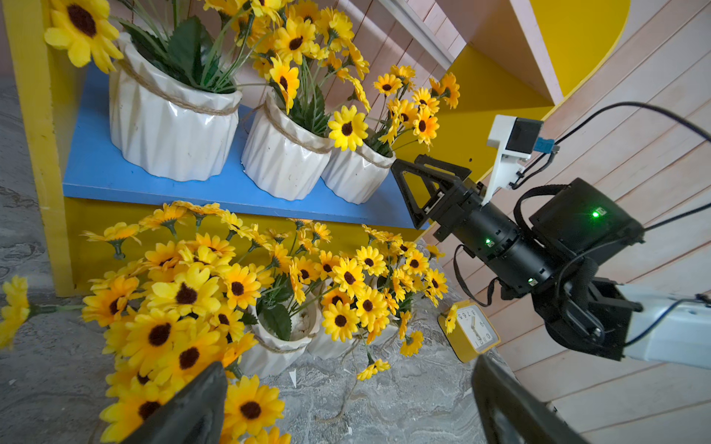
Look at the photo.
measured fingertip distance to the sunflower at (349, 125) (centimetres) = 20
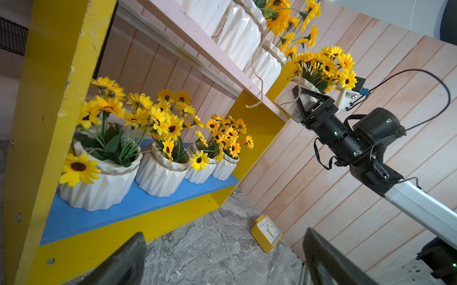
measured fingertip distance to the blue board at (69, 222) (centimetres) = 23
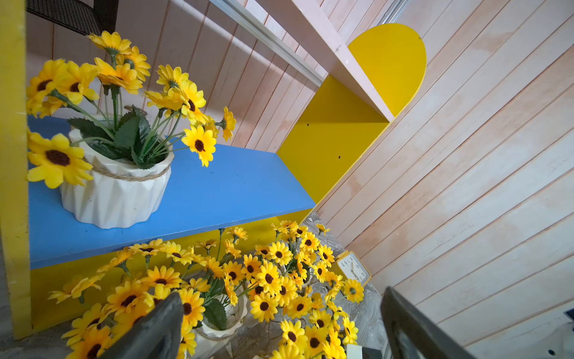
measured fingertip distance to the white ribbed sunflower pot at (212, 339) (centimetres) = 23
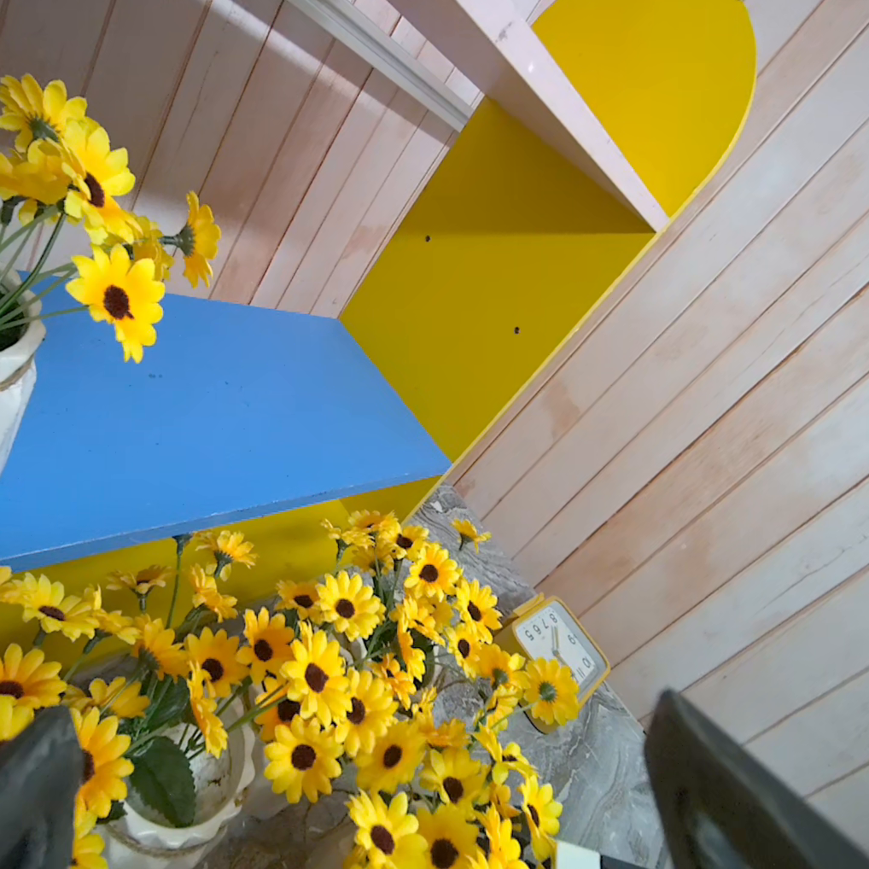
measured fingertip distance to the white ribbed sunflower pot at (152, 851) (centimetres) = 24
